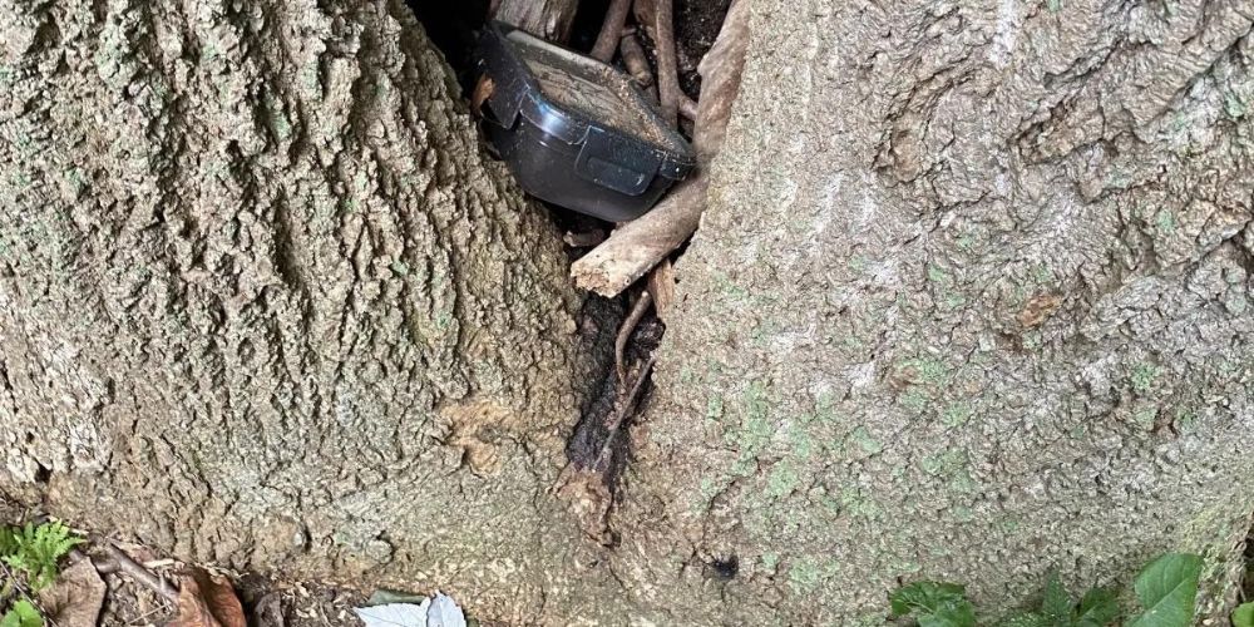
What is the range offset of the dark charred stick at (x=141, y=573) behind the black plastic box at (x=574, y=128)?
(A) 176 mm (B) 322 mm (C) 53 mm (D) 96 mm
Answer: A
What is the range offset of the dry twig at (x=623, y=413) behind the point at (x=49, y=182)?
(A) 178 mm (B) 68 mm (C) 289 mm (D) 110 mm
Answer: A
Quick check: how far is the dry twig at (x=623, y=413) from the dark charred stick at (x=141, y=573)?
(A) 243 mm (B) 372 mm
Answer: B
